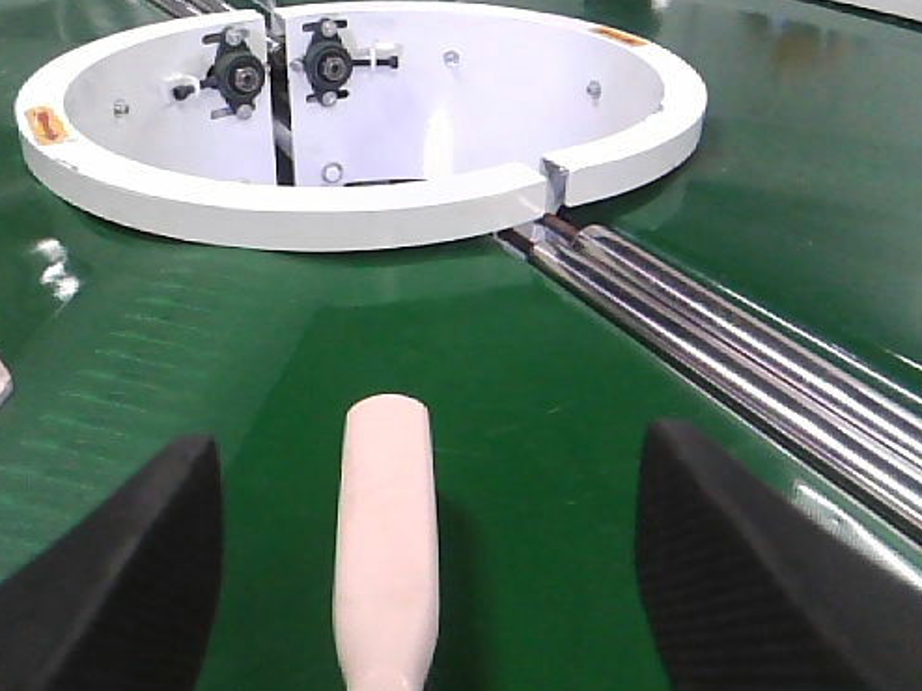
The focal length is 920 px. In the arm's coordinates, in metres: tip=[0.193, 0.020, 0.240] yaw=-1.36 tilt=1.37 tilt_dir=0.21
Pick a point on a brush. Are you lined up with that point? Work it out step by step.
Brush: at (389, 540)
Where the gripper would land if it went straight down: below the image
Gap right in the image: about -0.006 m
Gap up in the image: about 0.151 m
Image right, in the arm's axes = (cos(yaw), sin(yaw)) = (cos(-1.36), sin(-1.36)) = (0.209, -0.978)
Image up, in the arm's axes = (-sin(yaw), cos(yaw)) = (0.978, 0.209)
Move = gap right * image right + gap up * image up = -0.006 * (0.209, -0.978) + 0.151 * (0.978, 0.209) = (0.146, 0.037) m
New position = tip + move = (0.193, 0.020) + (0.146, 0.037) = (0.339, 0.057) m
Length of the move = sqrt(0.146^2 + 0.037^2) = 0.151 m
Lined up (within 0.02 m)? 0.151 >= 0.02, so no
